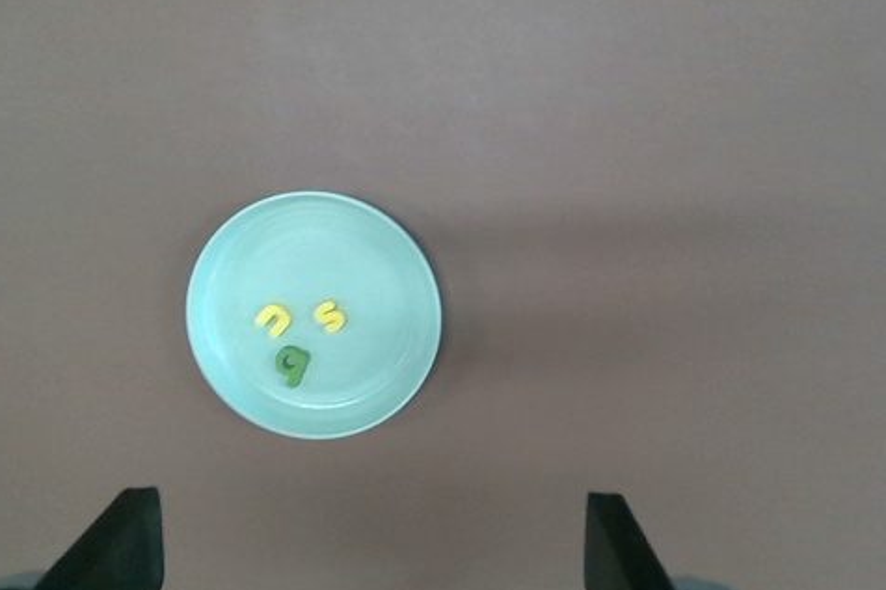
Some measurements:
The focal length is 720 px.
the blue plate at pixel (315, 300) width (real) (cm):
19.8
